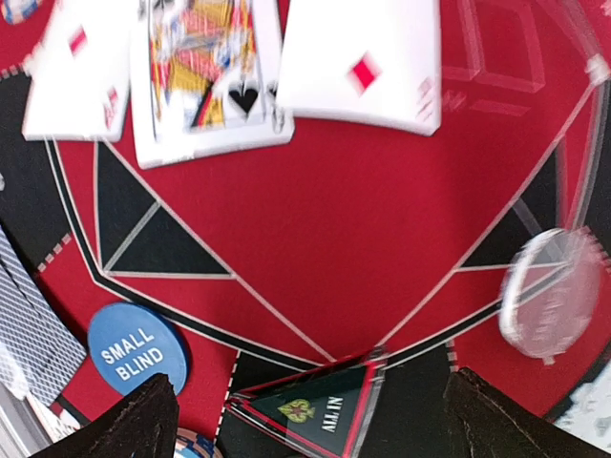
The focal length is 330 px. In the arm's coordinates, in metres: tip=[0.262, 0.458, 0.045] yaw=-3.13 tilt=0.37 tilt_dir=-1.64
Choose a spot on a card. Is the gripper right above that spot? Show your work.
Card: at (204, 67)
Going straight down, the gripper lands at: (309, 355)
Gap right in the image: about -0.037 m
Gap up in the image: about 0.111 m
Image right, in the arm's axes = (cos(yaw), sin(yaw)) = (cos(-3.13), sin(-3.13)) = (-1.000, -0.012)
Image up, in the arm's axes = (-sin(yaw), cos(yaw)) = (0.012, -1.000)
Move = gap right * image right + gap up * image up = -0.037 * (-1.000, -0.012) + 0.111 * (0.012, -1.000) = (0.038, -0.111) m
New position = tip + move = (0.262, 0.458) + (0.038, -0.111) = (0.300, 0.347) m
Distance to move = sqrt(0.038^2 + (-0.111)^2) = 0.117 m
Lined up (within 0.02 m)? 0.117 >= 0.02, so no
